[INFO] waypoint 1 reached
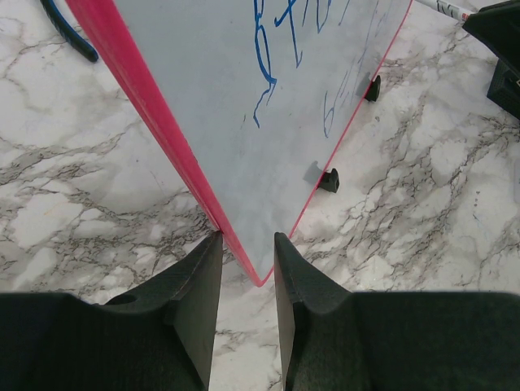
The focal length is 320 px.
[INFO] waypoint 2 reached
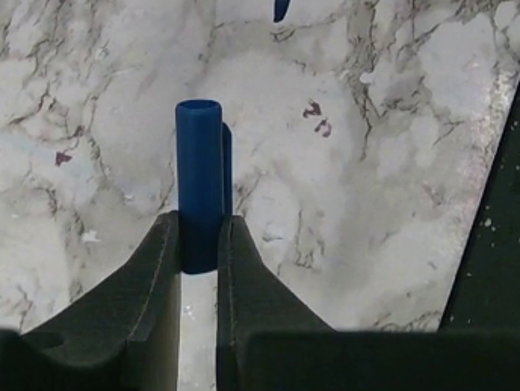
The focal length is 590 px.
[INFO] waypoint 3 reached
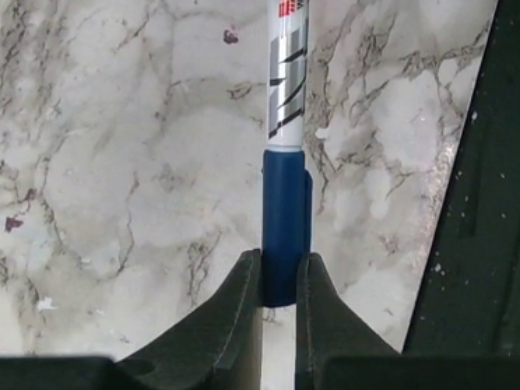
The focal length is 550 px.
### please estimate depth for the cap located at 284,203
roughly 14.0 centimetres

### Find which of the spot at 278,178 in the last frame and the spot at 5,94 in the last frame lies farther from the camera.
the spot at 5,94 in the last frame

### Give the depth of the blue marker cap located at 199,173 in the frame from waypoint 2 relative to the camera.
roughly 13.7 centimetres

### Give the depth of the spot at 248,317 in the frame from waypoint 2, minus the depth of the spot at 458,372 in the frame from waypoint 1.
5.7 centimetres

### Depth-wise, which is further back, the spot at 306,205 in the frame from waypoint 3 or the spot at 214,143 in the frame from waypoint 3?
the spot at 214,143 in the frame from waypoint 3

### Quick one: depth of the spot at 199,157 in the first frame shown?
roughly 10.3 centimetres

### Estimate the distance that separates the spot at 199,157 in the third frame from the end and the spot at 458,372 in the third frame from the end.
roughly 8.8 centimetres

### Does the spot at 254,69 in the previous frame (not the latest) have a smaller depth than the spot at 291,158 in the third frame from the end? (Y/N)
N

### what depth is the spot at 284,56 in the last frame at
roughly 13.2 centimetres

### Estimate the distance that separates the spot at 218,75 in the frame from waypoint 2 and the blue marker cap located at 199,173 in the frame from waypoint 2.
roughly 18.9 centimetres

